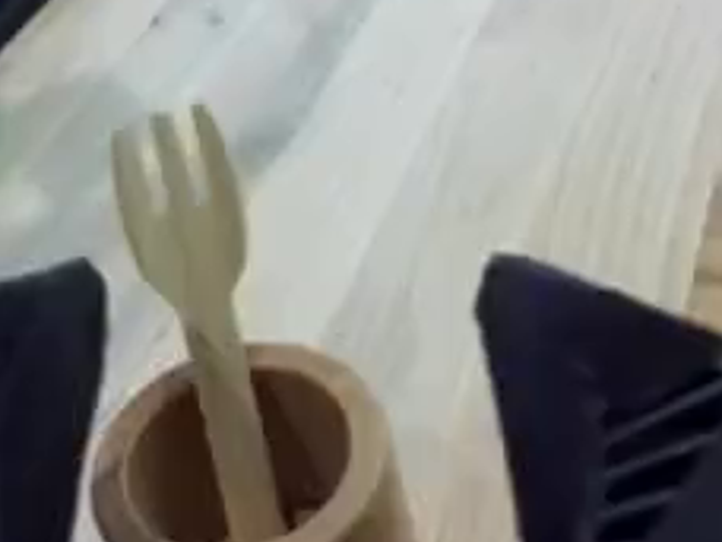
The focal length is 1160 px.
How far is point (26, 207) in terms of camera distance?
0.385m

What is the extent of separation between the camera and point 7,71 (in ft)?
1.497

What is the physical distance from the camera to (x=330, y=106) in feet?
1.307

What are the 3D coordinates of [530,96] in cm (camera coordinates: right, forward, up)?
(5.5, 38.1, 5.7)

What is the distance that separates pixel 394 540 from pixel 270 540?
0.027 metres

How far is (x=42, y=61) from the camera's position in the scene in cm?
45.7

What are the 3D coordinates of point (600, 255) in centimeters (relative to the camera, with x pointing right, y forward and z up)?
(6.5, 32.3, 0.4)

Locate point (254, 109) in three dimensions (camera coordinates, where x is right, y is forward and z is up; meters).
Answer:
(-0.038, 0.405, 0.057)

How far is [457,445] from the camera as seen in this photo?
282 millimetres

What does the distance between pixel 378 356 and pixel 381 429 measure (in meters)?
0.091

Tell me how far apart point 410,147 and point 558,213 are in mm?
60

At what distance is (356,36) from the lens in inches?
16.88

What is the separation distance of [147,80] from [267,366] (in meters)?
0.228

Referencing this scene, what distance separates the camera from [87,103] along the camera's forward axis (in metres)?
0.428

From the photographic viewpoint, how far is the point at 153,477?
22.7cm

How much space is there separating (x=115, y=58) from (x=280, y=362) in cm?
25.3

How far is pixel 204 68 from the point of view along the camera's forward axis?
0.431 metres
